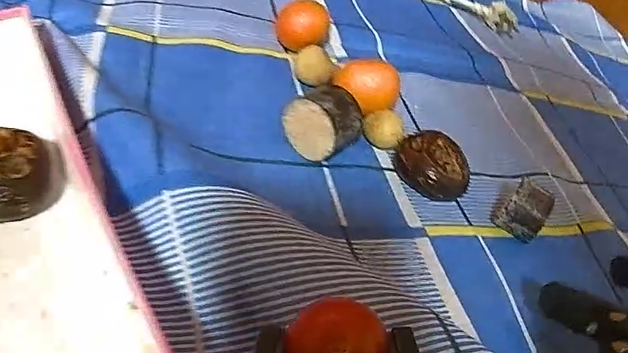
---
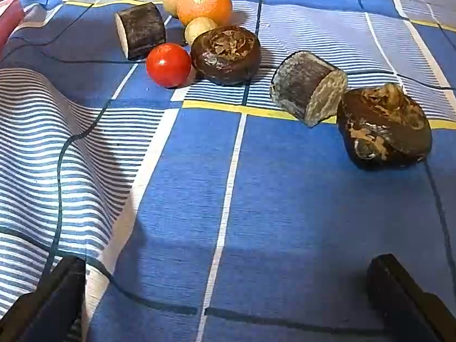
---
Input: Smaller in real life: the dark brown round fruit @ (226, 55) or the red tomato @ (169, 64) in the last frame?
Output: The red tomato
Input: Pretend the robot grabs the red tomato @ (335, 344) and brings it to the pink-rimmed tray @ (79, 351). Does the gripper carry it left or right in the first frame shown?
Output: Left
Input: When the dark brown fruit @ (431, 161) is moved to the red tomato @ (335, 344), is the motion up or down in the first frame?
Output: Down
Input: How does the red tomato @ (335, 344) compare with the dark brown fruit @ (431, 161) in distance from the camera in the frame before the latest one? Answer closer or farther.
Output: Closer
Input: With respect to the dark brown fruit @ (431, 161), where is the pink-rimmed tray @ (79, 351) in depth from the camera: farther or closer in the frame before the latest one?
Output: Closer
